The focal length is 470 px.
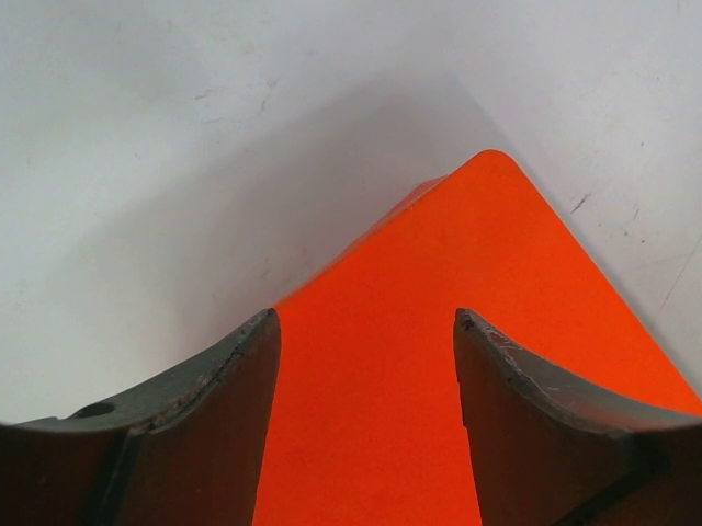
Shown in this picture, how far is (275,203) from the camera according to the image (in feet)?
0.819

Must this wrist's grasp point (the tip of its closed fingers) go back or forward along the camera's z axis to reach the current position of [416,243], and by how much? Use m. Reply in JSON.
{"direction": "forward", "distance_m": 0.081}

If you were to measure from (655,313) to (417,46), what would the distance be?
0.264m

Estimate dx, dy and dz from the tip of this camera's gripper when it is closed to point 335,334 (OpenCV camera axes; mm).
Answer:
(-12, 14, 65)

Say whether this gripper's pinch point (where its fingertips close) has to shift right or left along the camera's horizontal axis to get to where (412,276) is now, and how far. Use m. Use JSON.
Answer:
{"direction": "right", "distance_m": 0.025}

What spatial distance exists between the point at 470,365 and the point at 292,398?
0.104 meters

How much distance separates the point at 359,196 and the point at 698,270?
0.967ft

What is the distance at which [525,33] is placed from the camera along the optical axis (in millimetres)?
307

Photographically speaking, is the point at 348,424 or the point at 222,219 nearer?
the point at 348,424

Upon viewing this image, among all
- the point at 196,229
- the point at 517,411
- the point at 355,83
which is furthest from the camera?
the point at 355,83

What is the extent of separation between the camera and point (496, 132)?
0.978ft

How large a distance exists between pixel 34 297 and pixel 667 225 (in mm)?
412

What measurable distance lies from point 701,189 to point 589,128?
0.127 m

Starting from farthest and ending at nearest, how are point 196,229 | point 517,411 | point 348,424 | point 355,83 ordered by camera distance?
point 355,83
point 196,229
point 348,424
point 517,411

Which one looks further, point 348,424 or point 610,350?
point 610,350

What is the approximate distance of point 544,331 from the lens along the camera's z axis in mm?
253

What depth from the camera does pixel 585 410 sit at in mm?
69

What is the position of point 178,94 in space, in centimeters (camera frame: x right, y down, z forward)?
(-8.4, -8.3, 23.4)

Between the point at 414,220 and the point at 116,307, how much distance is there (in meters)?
0.147

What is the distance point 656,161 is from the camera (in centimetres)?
34.9

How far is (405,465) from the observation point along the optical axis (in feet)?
0.720

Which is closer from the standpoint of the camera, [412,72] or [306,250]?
[306,250]

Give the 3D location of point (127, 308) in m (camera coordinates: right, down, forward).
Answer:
(-0.105, 0.021, 0.226)

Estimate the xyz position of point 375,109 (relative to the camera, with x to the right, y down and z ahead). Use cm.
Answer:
(1.4, -8.8, 27.0)

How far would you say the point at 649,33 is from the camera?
1.141ft

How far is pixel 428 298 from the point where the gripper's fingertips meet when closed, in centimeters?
8.7

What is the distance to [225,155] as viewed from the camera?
241 mm
